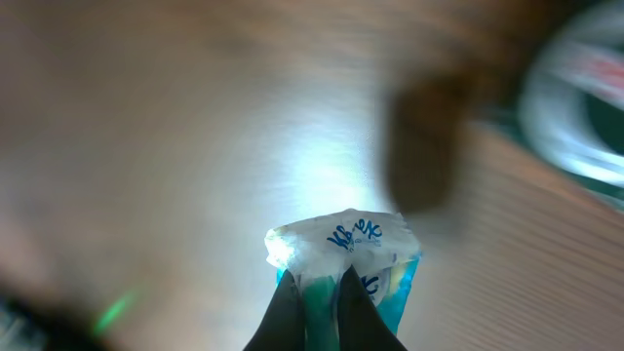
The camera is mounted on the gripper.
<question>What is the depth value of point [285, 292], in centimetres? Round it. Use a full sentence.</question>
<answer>Point [285, 292] appears at a camera distance of 8 cm.</answer>
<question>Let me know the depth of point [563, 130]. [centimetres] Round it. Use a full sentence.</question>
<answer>In camera coordinates, point [563, 130] has a depth of 12 cm.</answer>
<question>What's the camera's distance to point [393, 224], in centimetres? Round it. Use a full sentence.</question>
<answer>Relative to the camera, point [393, 224] sits at a depth of 11 cm.</answer>
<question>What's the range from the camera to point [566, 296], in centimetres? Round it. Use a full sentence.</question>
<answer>Point [566, 296] lies at roughly 15 cm from the camera.</answer>
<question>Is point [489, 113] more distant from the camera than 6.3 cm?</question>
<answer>yes</answer>
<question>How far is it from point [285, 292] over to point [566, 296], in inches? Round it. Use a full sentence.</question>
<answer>The vector from point [285, 292] to point [566, 296] has a length of 6 in.</answer>
